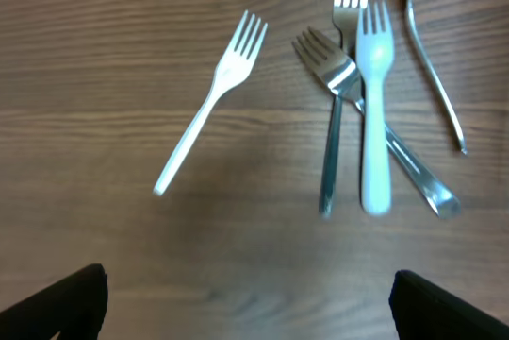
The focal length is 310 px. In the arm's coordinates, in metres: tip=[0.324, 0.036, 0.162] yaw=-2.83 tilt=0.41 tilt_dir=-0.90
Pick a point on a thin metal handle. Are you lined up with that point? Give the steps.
Thin metal handle: at (330, 161)
Spot straight below the gripper: (279, 196)
Gap right in the image ≈ 0.041 m
Gap up in the image ≈ 0.031 m
Image right, in the arm's axes = (cos(yaw), sin(yaw)) = (cos(-2.83), sin(-2.83)) = (-0.952, -0.307)
Image up, in the arm's axes = (-sin(yaw), cos(yaw)) = (0.307, -0.952)
Move = gap right × image right + gap up × image up = 0.041 × (-0.952, -0.307) + 0.031 × (0.307, -0.952) = (-0.030, -0.042) m
New position = tip + move = (0.324, 0.036) + (-0.030, -0.042) = (0.294, -0.006) m
Distance to move = √((-0.030)² + (-0.042)²) = 0.052 m
Lined up (within 0.02 m)? 0.052 ≥ 0.02, so no
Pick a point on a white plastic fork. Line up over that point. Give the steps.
White plastic fork: at (374, 41)
Spot straight below the gripper: (279, 196)
Gap right in the image ≈ 0.067 m
Gap up in the image ≈ 0.118 m
Image right, in the arm's axes = (cos(yaw), sin(yaw)) = (cos(-2.83), sin(-2.83)) = (-0.952, -0.307)
Image up, in the arm's axes = (-sin(yaw), cos(yaw)) = (0.307, -0.952)
Move = gap right × image right + gap up × image up = 0.067 × (-0.952, -0.307) + 0.118 × (0.307, -0.952) = (-0.028, -0.133) m
New position = tip + move = (0.324, 0.036) + (-0.028, -0.133) = (0.296, -0.097) m
Distance to move = √((-0.028)² + (-0.133)²) = 0.136 m
Already lined up (within 0.02 m)? 0.136 ≥ 0.02, so no
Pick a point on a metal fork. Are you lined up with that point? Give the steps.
Metal fork: at (345, 17)
Spot straight below the gripper: (279, 196)
Gap right in the image ≈ 0.050 m
Gap up in the image ≈ 0.143 m
Image right, in the arm's axes = (cos(yaw), sin(yaw)) = (cos(-2.83), sin(-2.83)) = (-0.952, -0.307)
Image up, in the arm's axes = (-sin(yaw), cos(yaw)) = (0.307, -0.952)
Move = gap right × image right + gap up × image up = 0.050 × (-0.952, -0.307) + 0.143 × (0.307, -0.952) = (-0.004, -0.151) m
New position = tip + move = (0.324, 0.036) + (-0.004, -0.151) = (0.320, -0.115) m
Distance to move = √((-0.004)² + (-0.151)²) = 0.151 m
Lined up (within 0.02 m)? 0.151 ≥ 0.02, so no
